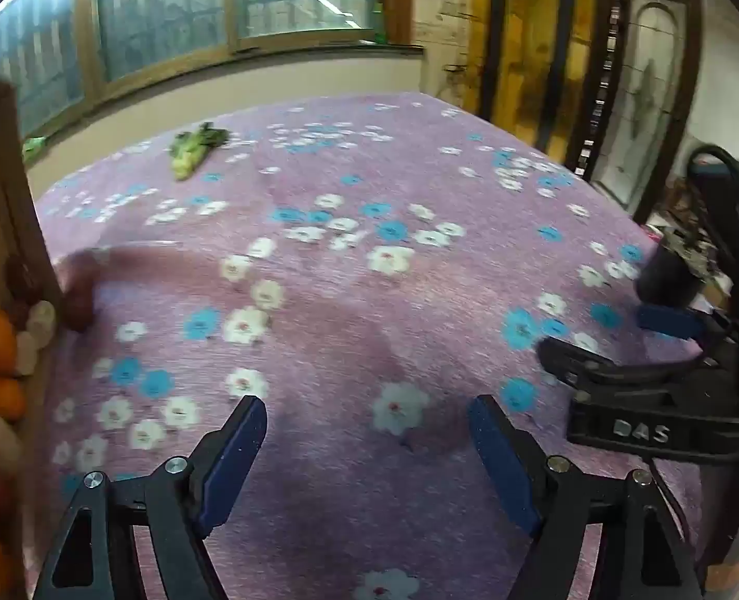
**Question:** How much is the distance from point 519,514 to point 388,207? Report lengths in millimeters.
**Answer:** 235 millimeters or so.

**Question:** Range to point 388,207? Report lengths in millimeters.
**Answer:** Somewhere near 256 millimeters.

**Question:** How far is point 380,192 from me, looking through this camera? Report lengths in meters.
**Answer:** About 0.273 meters.

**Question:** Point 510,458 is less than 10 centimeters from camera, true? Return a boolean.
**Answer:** true

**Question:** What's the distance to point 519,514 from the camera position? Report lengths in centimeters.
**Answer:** About 6.2 centimeters.

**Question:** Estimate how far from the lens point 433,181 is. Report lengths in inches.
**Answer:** The camera is 11.4 inches from point 433,181.

